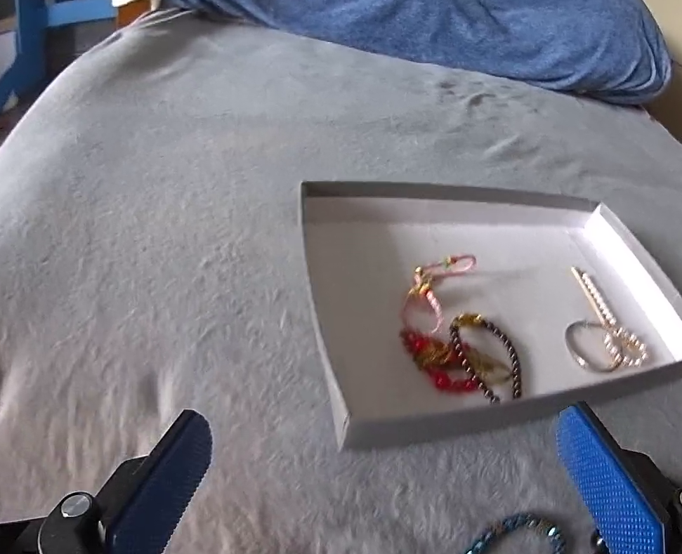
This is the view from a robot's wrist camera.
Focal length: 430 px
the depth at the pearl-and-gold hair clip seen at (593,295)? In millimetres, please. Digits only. 310
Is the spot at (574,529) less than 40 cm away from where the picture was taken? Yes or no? Yes.
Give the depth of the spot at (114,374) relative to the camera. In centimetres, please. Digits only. 21.3
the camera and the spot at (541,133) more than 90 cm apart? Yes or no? No.
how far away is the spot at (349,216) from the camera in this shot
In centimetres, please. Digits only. 33.0
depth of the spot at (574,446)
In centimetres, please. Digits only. 9.0
